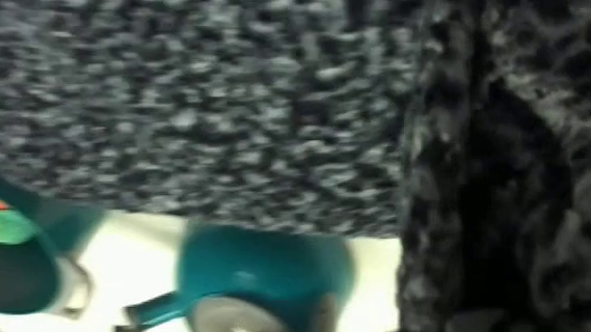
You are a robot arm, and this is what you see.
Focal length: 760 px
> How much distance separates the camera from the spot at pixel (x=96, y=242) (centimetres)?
58.4 centimetres
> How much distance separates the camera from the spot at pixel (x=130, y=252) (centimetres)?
58.2 centimetres
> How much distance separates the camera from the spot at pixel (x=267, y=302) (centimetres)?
46.0 centimetres
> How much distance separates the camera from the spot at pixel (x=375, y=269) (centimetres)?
52.7 centimetres
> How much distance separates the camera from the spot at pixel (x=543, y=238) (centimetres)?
13.0 centimetres
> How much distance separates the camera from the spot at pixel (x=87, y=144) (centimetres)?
39.5 centimetres
